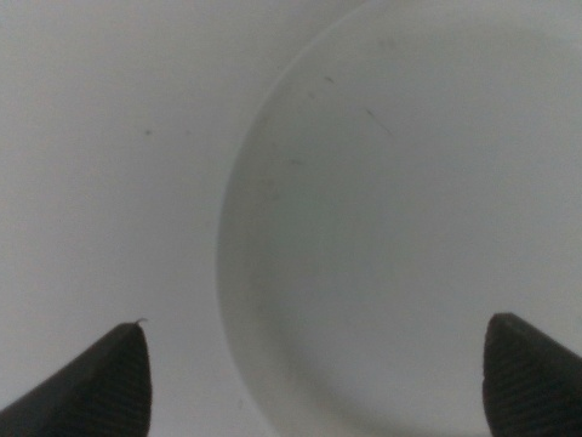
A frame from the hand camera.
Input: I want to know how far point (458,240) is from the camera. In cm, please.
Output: Somewhere near 20.6 cm.
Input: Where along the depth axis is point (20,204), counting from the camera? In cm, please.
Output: It's roughly 19.8 cm from the lens.
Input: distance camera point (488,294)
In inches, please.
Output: The depth is 8.2 in.
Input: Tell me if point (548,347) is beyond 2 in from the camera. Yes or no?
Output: Yes
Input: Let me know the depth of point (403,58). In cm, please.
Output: About 19.8 cm.
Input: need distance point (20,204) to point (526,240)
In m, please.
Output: Estimated: 0.187 m.
